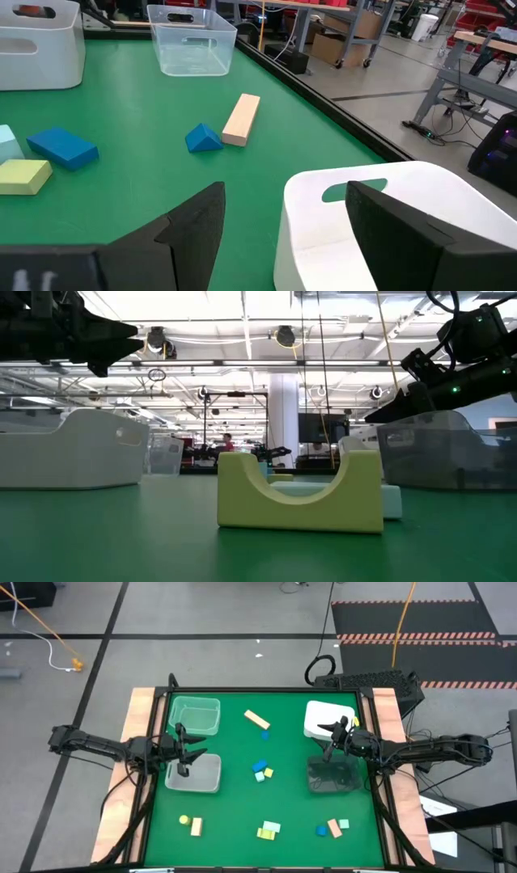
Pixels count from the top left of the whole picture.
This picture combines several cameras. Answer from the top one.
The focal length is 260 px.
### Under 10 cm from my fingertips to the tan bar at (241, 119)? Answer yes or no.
No.

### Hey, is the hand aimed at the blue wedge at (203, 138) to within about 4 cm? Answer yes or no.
No.

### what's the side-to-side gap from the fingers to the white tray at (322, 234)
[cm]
For the white tray at (322, 234): 4.0 cm to the right.

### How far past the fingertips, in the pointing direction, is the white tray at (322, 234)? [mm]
About 77 mm along the axis.

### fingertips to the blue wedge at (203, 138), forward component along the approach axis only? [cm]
Roughly 17.7 cm ahead of the tips.

